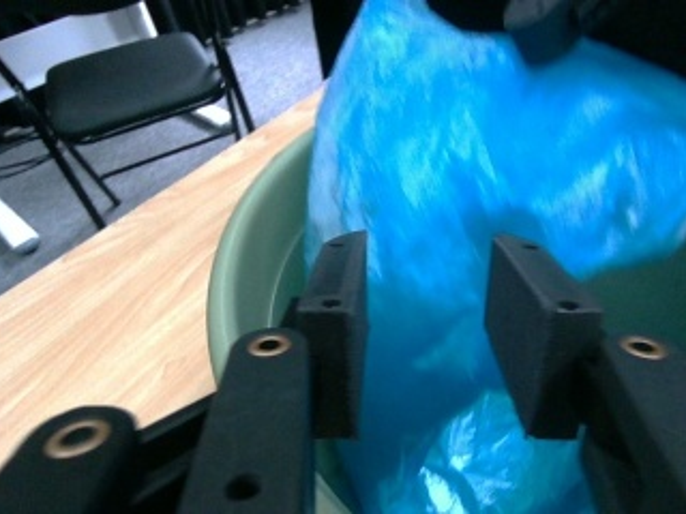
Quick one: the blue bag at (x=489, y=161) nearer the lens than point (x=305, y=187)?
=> Yes.
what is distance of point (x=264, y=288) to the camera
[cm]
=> 16.4 cm.
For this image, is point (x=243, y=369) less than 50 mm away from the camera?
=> No.
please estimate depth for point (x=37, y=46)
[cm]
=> 157.6 cm.
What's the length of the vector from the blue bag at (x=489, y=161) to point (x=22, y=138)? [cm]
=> 211.7 cm.
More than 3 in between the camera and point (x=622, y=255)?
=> Yes.
